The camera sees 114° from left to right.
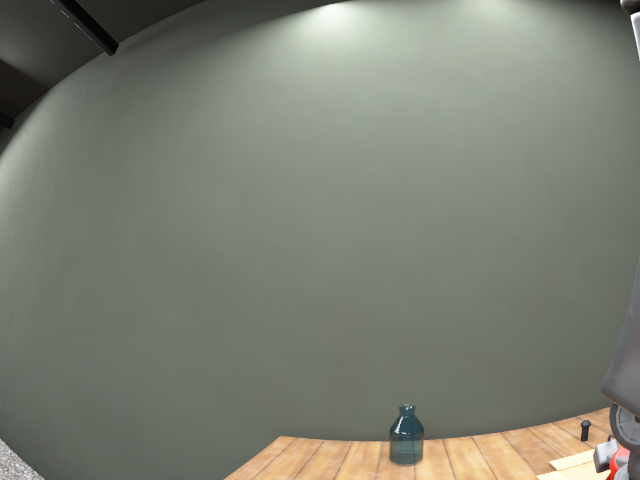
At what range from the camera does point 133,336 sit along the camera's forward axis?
113.6 centimetres

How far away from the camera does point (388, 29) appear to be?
121.8 cm

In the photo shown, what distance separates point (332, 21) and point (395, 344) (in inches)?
56.45

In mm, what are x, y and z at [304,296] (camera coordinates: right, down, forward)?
(-49, 178, 1005)

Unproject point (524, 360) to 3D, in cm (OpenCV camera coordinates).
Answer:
(60.9, 35.9, 78.2)

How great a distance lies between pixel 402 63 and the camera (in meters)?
1.15

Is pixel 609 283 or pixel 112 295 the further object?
pixel 112 295

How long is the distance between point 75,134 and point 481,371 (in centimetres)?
256.3

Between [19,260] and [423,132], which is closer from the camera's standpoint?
[423,132]

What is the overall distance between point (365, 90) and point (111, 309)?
1.41 meters

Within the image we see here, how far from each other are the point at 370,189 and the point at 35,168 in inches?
99.30

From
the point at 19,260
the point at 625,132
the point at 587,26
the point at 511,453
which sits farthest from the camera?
the point at 19,260

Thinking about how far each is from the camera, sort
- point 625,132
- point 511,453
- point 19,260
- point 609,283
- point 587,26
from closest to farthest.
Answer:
point 511,453 < point 609,283 < point 625,132 < point 587,26 < point 19,260

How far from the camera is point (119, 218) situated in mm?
1319

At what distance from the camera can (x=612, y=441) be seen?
16.9 centimetres

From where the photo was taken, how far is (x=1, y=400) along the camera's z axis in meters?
1.34

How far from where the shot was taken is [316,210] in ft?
3.51

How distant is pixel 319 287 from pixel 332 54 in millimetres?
989

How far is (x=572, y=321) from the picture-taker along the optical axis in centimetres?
76.5

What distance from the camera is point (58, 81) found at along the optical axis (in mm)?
2100

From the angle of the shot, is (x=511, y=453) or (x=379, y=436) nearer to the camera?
(x=511, y=453)

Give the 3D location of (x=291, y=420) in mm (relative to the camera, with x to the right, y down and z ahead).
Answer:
(-90, 571, 909)

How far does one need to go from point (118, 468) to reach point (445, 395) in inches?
55.78
